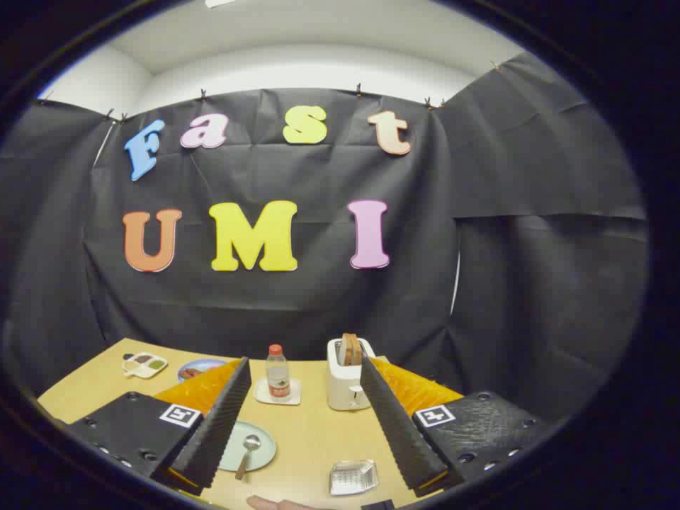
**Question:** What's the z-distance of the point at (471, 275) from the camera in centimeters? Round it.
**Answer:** 86 cm

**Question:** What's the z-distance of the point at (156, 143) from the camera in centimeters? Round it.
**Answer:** 76 cm

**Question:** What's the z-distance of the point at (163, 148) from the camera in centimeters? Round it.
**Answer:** 78 cm

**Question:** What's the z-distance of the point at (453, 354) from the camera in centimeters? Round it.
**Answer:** 86 cm

